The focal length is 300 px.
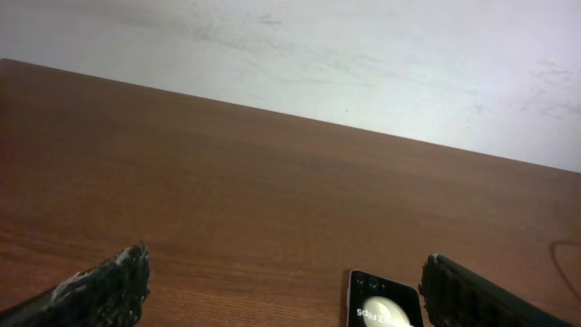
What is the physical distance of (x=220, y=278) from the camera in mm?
277

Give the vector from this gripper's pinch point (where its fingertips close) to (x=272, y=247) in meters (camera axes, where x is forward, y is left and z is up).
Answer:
(0.225, 0.019, -0.057)

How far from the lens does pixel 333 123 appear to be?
2.087 feet

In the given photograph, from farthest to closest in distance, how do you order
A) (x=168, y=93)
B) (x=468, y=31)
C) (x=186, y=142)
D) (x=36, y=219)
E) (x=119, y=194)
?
(x=168, y=93) → (x=468, y=31) → (x=186, y=142) → (x=119, y=194) → (x=36, y=219)

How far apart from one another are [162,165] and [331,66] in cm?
36.2

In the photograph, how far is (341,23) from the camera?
0.529m

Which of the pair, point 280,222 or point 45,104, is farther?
point 45,104

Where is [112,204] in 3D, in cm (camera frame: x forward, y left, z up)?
(32.5, 19.8, -4.5)

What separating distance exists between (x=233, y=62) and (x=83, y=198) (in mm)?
364

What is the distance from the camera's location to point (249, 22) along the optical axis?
1.752 ft

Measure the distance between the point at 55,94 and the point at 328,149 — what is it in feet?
1.591

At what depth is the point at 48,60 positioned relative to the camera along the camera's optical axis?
58.2 cm

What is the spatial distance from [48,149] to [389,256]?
0.452 meters

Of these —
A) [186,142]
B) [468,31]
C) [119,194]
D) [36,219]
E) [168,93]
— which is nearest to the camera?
[36,219]

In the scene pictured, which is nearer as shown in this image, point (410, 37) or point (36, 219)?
point (36, 219)

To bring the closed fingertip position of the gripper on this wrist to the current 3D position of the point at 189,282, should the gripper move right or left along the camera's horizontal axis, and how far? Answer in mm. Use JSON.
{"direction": "left", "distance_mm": 91}

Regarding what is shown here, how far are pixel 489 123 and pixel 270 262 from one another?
58.0cm

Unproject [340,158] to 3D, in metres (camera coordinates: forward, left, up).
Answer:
(0.516, -0.087, 0.010)

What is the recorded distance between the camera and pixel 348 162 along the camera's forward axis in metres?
0.512

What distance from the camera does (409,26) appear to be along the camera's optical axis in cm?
52.8

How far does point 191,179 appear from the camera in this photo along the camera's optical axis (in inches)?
15.28

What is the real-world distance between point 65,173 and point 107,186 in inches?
2.16

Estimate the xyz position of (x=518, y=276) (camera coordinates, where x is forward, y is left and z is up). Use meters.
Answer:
(0.358, -0.280, -0.138)

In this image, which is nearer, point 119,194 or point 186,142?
point 119,194

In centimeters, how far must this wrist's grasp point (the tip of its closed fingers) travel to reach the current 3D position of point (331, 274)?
22.9

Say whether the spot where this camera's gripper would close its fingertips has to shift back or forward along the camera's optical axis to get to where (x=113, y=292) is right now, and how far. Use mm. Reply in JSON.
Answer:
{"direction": "back", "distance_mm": 19}

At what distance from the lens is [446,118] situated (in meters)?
0.622
